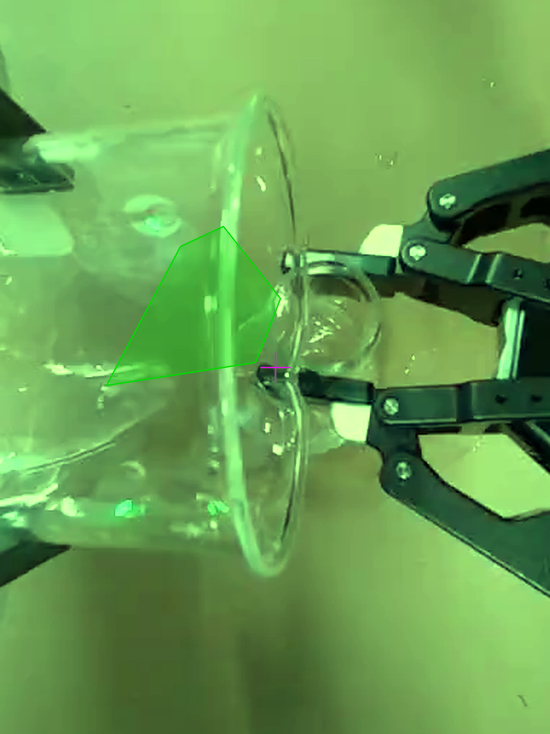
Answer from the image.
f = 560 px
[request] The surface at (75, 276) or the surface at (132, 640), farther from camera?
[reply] the surface at (132, 640)
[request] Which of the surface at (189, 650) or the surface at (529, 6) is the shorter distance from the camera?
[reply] the surface at (189, 650)
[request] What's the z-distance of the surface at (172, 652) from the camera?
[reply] 0.331 m
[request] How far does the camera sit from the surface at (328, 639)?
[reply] 0.339 m
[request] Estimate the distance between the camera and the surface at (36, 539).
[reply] 0.116 m
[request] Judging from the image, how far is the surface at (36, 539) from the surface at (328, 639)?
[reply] 0.272 m
